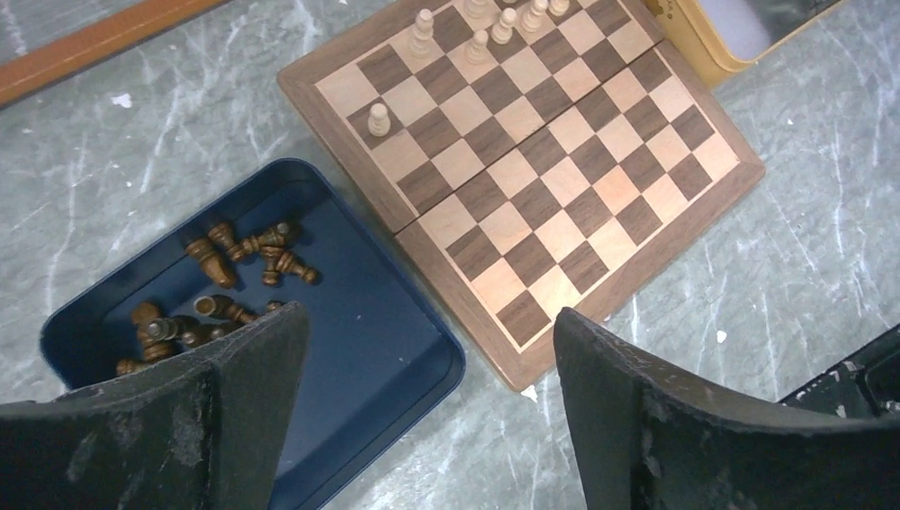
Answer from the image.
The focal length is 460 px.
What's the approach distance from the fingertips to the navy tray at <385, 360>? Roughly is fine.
Roughly 7cm
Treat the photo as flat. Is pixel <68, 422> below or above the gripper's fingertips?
Below
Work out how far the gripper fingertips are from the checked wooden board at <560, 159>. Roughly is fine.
Roughly 24cm
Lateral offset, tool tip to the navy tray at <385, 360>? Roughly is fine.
Left: 4cm
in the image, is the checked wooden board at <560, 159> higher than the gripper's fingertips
Yes
